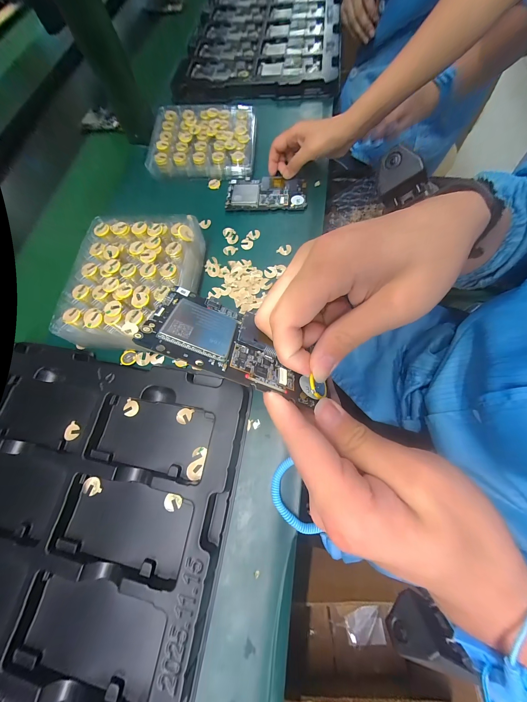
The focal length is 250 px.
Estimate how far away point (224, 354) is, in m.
0.16
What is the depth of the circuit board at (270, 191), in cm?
39.0
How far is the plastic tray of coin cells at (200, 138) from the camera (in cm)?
42.2
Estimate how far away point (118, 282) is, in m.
0.29
